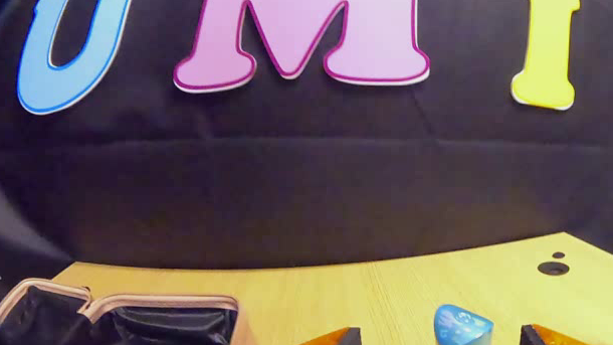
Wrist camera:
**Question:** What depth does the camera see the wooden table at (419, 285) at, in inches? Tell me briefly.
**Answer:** It's about 16.6 inches away.

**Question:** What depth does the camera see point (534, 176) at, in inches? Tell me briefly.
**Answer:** It's about 17.5 inches away.

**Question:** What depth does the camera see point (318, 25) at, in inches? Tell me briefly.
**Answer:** It's about 15.5 inches away.

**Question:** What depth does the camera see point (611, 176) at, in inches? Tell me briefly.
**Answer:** It's about 16.9 inches away.

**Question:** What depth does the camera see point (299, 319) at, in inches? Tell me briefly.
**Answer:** It's about 15.1 inches away.

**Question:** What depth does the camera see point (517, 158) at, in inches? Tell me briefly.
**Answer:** It's about 17.3 inches away.

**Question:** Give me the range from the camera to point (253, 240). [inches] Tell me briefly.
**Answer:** 19.8 inches, roughly.

